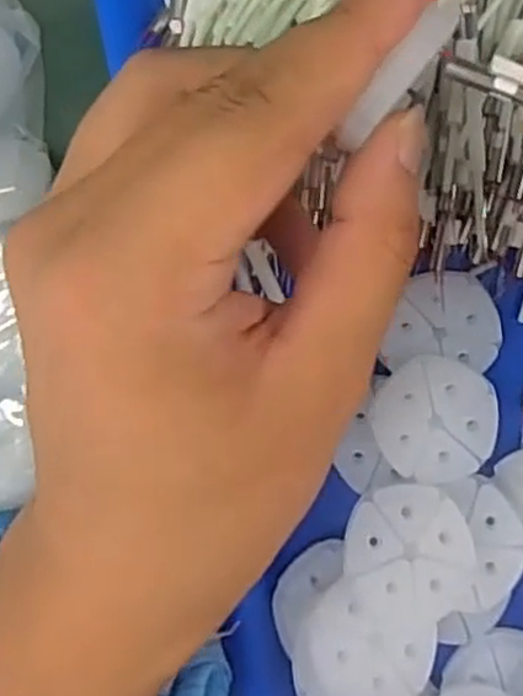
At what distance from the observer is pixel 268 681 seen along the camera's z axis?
275mm

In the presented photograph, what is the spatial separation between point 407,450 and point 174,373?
0.125 m

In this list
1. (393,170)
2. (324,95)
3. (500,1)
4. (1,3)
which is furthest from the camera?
(1,3)

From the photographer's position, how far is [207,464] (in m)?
0.169

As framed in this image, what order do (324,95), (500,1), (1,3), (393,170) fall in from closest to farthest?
(324,95), (393,170), (500,1), (1,3)

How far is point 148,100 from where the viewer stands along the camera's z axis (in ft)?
0.593

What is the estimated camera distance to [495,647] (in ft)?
0.903

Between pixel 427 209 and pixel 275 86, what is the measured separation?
113 mm

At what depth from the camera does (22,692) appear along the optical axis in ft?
0.665

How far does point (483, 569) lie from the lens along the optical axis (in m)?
0.261

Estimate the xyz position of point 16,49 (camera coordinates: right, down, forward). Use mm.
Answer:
(-81, -98, 263)

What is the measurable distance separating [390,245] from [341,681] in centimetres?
14.5

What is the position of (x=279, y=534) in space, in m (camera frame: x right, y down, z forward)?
(0.005, 0.039, 0.191)

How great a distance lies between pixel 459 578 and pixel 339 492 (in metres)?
0.046

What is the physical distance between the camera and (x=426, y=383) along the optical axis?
255mm

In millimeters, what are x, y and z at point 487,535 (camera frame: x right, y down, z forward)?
(70, 56, 262)

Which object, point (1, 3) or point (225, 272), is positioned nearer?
point (225, 272)

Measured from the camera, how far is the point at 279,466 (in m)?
0.175

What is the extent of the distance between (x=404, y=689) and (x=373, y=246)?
0.151 meters

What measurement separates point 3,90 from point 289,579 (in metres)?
0.181

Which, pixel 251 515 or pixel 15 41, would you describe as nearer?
pixel 251 515

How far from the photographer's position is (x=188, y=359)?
154mm

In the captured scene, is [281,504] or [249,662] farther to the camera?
[249,662]
